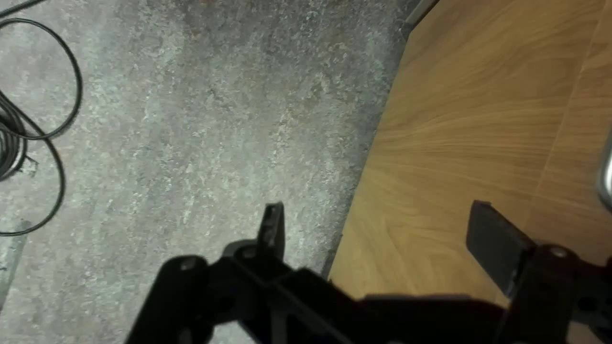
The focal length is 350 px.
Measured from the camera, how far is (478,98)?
1.113 feet

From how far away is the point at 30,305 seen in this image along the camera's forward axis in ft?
3.048

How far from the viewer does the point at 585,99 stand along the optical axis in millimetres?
207

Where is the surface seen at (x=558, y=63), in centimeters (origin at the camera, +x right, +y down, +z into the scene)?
(17.3, -7.6, 24.2)

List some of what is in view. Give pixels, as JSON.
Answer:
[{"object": "blurred handle", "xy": [607, 179]}]

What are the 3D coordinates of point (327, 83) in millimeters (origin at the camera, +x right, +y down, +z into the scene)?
(48, -224, 871)

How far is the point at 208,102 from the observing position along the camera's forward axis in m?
0.879

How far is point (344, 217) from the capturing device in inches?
35.25

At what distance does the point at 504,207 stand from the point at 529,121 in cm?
6.4

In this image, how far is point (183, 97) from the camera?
34.62 inches

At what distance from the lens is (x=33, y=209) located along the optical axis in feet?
2.983

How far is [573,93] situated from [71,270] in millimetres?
1097

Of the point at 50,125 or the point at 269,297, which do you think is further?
the point at 50,125

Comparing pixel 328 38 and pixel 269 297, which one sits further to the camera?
pixel 328 38

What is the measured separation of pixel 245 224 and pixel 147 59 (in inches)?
18.87

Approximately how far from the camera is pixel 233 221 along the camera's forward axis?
90.1cm

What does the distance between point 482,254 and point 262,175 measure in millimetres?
766

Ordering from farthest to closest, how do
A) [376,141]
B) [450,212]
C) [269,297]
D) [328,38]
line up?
[328,38]
[376,141]
[450,212]
[269,297]
